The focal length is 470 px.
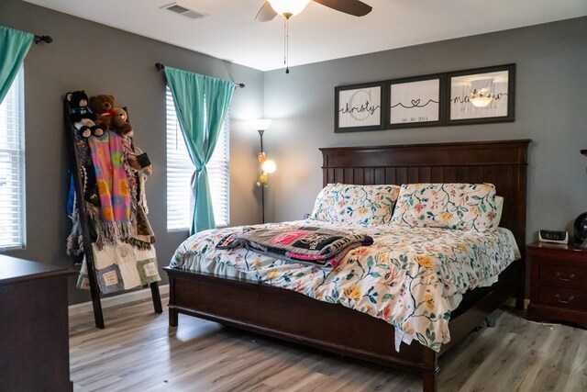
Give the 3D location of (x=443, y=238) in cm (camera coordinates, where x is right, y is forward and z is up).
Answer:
(104, 322, -29)

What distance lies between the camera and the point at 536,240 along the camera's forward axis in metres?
4.03

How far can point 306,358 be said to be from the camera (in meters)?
2.98

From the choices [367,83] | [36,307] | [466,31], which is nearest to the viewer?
[36,307]

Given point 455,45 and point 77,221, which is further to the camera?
point 455,45

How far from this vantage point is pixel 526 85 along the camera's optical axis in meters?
4.08

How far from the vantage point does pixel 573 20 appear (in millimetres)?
3855

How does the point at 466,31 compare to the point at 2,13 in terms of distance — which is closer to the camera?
the point at 2,13

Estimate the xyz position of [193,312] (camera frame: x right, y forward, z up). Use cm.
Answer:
(-74, 344, -86)

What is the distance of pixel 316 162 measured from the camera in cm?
535

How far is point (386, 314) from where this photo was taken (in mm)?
2467

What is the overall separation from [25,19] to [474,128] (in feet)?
12.7

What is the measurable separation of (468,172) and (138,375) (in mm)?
3223

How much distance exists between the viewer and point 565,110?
391cm

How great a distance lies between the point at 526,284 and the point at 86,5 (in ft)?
14.2

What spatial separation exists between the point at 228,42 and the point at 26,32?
1736 mm

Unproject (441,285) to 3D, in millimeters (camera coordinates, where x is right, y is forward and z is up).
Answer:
(772, 2428, -464)

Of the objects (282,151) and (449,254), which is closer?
(449,254)

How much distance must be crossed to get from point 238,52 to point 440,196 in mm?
2533

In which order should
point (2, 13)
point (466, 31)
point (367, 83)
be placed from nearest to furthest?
point (2, 13)
point (466, 31)
point (367, 83)

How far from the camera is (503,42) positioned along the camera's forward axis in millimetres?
4160

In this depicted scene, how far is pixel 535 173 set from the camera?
13.3ft

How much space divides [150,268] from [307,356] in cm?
170
